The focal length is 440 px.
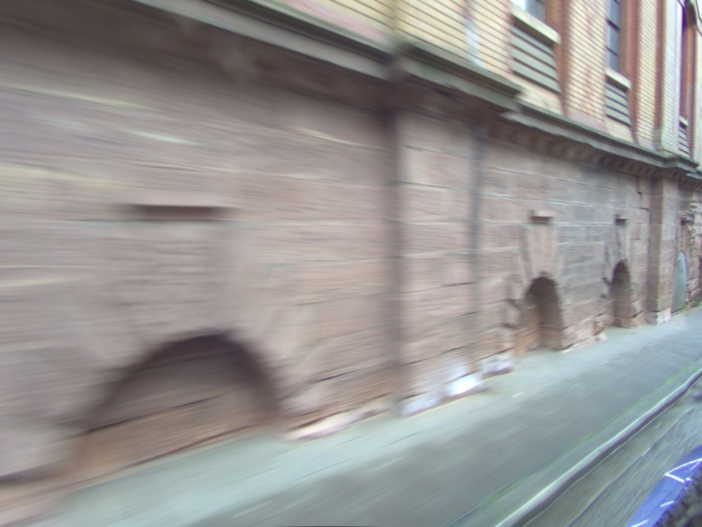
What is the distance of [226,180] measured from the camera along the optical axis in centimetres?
272

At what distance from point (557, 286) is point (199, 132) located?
5463mm

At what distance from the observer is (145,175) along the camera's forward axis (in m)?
2.39

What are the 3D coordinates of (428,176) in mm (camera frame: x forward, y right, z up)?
(3847, 671, 730)

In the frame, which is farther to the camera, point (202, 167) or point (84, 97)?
point (202, 167)

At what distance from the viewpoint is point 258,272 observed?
285 centimetres

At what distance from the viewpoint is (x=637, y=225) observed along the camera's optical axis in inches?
338

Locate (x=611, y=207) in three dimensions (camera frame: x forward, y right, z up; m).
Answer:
(7.62, 4.41, 0.91)

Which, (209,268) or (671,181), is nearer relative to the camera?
(209,268)

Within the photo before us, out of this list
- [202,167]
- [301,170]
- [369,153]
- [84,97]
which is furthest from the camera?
[369,153]

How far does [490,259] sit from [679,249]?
875 centimetres

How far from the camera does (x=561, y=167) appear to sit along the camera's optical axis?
20.5 feet

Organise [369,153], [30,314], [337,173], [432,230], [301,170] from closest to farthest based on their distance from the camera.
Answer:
[30,314] < [301,170] < [337,173] < [369,153] < [432,230]

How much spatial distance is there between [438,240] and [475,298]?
0.84 m

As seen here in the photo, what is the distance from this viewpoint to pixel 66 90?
6.91 ft

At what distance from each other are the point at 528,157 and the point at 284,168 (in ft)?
12.1

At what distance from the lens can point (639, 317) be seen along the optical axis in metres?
8.78

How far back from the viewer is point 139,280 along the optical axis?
2.34m

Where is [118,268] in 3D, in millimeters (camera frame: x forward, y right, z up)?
(2258, -1239, -27)

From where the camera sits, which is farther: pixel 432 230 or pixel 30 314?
pixel 432 230

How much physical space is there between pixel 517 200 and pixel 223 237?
3895 millimetres

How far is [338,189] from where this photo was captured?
3.37 meters

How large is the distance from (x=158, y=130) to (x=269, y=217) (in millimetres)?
865
